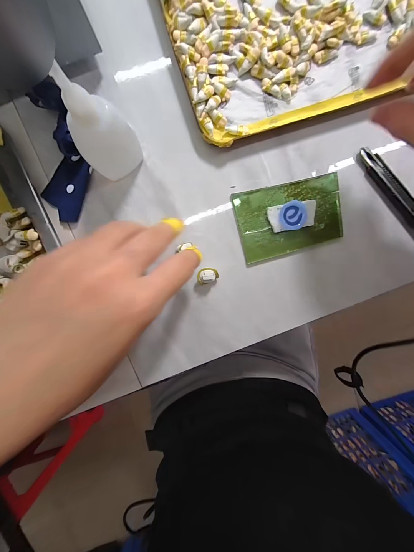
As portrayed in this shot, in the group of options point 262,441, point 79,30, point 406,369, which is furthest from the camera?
point 406,369

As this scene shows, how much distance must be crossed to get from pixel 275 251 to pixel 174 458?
32.3 centimetres

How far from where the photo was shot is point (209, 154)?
20.5cm

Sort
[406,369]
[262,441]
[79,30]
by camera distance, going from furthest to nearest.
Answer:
1. [406,369]
2. [262,441]
3. [79,30]

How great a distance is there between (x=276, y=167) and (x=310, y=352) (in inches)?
13.97

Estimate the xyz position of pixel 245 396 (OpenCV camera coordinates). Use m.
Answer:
(0.059, 0.184, 0.330)

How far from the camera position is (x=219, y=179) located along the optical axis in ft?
0.685

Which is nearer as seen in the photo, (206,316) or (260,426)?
(206,316)

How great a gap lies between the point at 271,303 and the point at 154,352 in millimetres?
133

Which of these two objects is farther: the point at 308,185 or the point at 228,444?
the point at 228,444

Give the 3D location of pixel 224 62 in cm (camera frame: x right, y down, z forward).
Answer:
(1.6, -18.8, 19.0)

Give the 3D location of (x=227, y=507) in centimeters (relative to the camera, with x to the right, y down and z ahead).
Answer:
(2.5, 28.4, 26.5)

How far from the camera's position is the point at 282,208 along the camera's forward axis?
208 mm

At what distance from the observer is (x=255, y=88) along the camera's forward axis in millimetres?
198

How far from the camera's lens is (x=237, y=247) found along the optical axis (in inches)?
8.55

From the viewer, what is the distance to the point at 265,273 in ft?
0.734

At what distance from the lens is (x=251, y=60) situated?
0.188 metres

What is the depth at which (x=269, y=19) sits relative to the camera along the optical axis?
0.189 metres

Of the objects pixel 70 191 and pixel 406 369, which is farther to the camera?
pixel 406 369

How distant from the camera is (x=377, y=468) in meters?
0.825

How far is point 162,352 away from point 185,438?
7.17 inches

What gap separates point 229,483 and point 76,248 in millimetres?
342

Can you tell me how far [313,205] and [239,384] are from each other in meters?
0.275
